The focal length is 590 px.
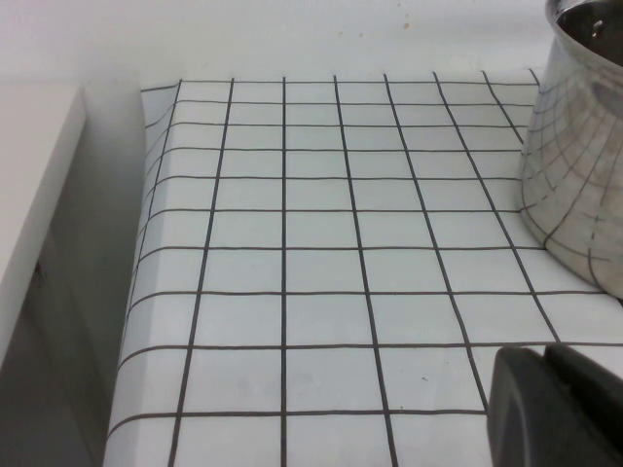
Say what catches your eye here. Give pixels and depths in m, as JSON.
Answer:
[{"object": "pot", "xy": [579, 157], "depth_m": 0.341}]

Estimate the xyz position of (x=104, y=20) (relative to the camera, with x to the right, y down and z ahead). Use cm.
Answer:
(-17.9, -19.9, 52.5)

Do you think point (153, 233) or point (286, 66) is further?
point (286, 66)

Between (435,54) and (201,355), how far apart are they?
415mm

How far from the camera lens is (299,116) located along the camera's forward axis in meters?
0.525

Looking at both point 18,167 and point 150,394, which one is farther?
point 18,167

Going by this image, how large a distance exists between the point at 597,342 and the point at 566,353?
0.252m

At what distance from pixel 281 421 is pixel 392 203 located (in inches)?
7.78

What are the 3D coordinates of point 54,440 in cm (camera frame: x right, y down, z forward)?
(-30.7, 23.4, 72.1)

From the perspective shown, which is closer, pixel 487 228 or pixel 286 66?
pixel 487 228

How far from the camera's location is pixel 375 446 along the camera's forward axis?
0.907 ft

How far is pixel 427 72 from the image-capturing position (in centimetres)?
59.8

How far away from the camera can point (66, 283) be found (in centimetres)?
63.6

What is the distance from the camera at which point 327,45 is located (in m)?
0.568

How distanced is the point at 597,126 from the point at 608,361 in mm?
126

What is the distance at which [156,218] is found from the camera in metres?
0.409

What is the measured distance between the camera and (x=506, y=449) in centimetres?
10.1

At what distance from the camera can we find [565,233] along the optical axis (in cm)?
36.8
